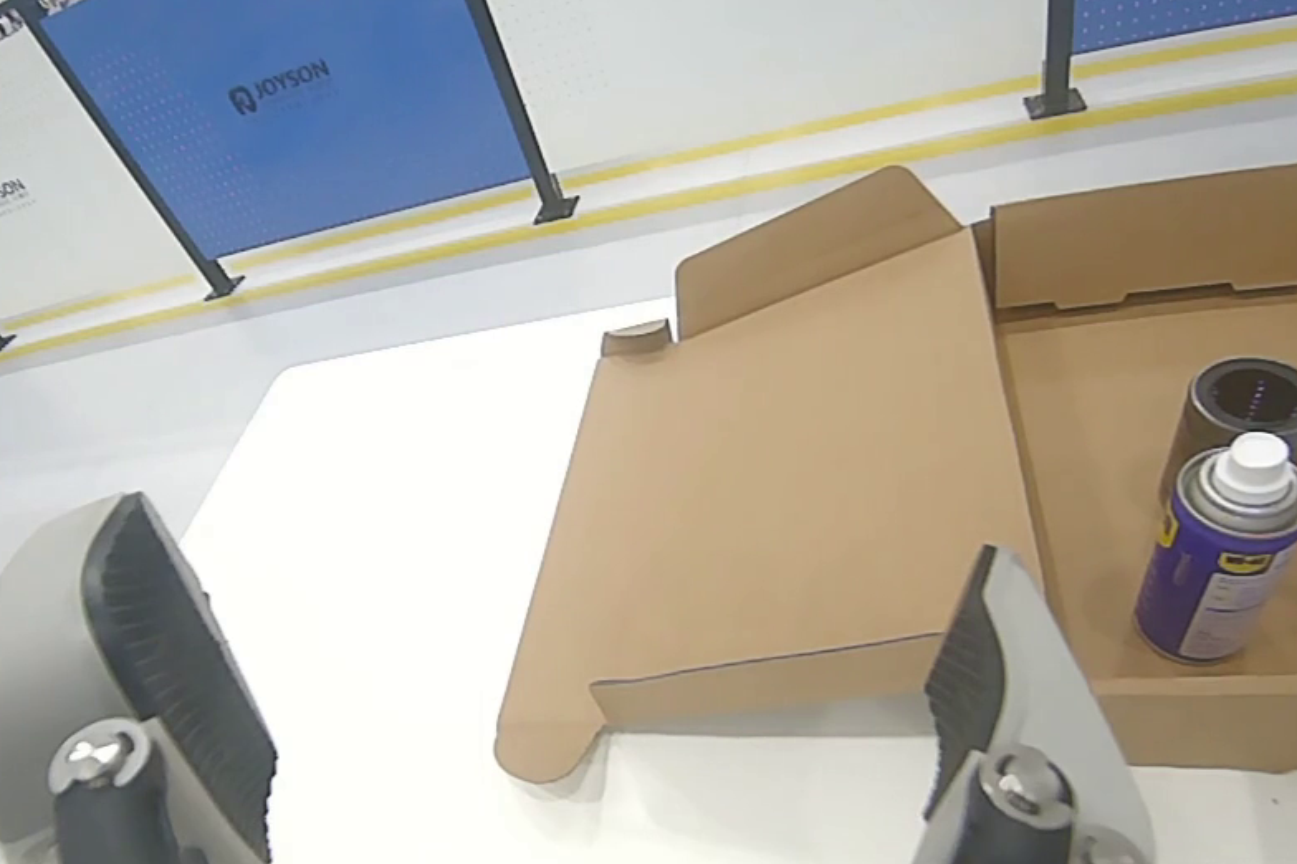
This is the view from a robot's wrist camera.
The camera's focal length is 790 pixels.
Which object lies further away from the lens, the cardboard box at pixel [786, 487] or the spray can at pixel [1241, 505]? cardboard box
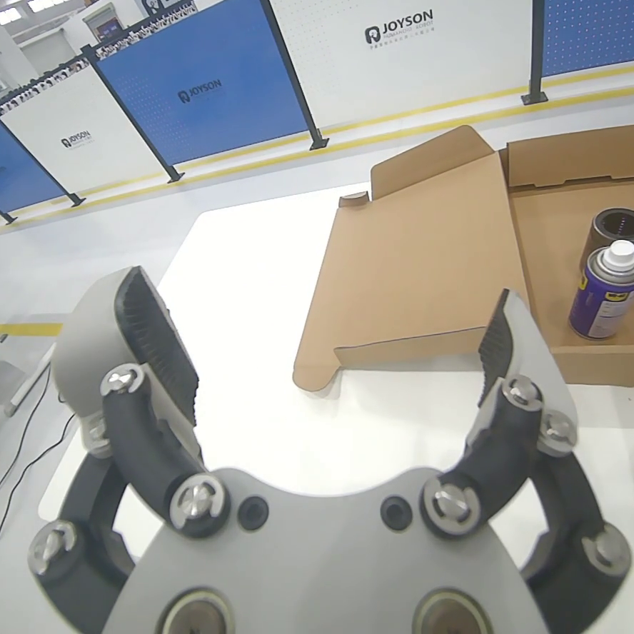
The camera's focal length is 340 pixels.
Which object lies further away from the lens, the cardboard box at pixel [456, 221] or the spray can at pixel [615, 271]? cardboard box
